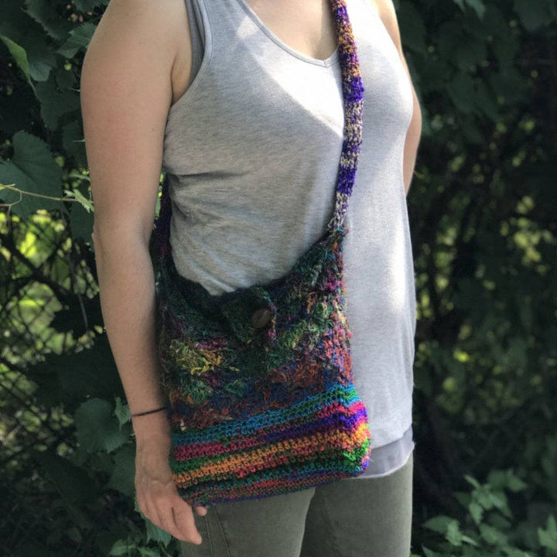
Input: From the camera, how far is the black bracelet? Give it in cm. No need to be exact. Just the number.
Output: 207
